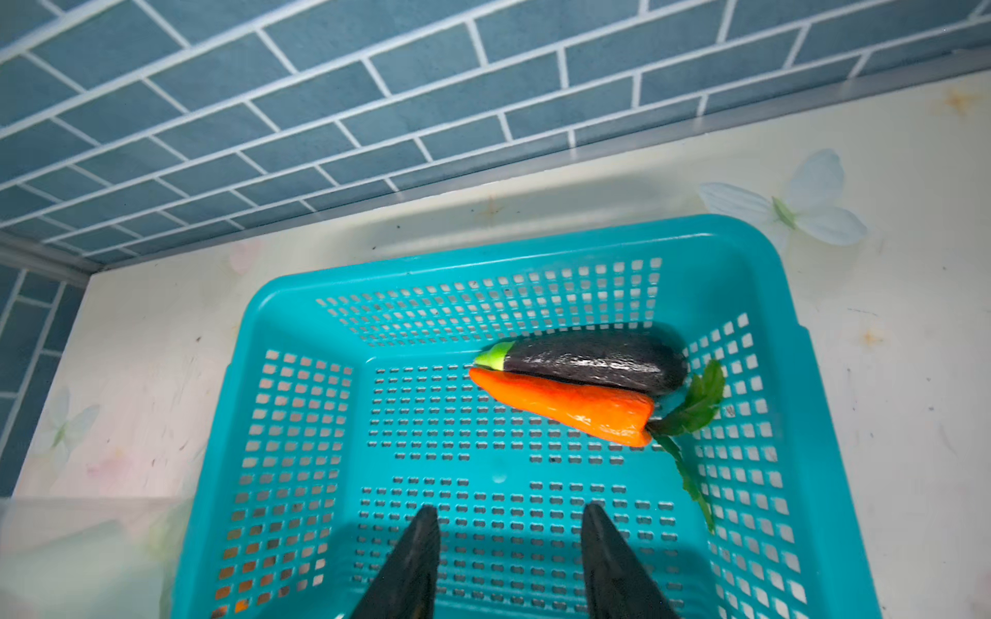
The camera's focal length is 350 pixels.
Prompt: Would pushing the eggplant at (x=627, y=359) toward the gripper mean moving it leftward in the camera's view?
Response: yes

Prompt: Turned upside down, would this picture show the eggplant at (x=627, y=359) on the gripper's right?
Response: no

